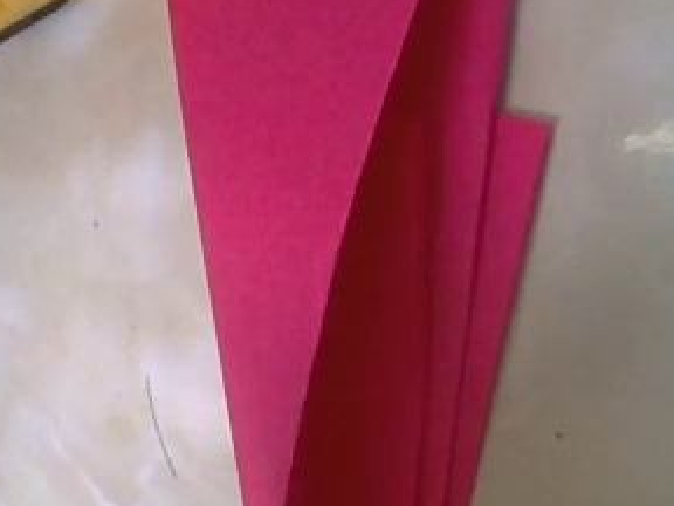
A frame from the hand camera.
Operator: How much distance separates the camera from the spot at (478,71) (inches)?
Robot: 3.3 in
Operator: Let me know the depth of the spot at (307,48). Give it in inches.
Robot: 3.7 in
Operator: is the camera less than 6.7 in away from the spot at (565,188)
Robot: yes
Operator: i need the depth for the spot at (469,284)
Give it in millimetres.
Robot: 86 mm
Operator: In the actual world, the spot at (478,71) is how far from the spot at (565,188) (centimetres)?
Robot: 1.3 cm
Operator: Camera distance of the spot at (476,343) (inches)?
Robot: 3.4 in
